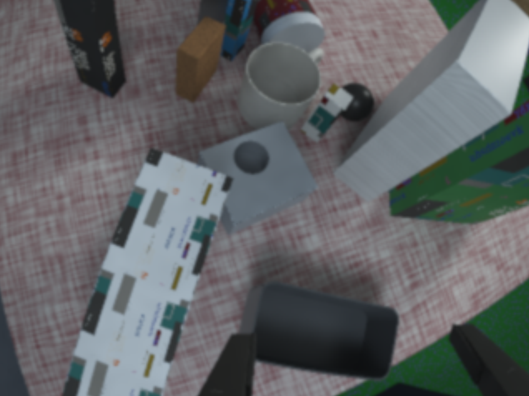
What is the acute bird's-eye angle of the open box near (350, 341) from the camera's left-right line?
roughly 14°

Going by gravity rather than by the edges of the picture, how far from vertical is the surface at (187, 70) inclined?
roughly 0°

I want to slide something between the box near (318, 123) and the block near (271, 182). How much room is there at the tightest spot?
roughly 1.4 inches

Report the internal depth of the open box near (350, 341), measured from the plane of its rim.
roughly 2.2 inches

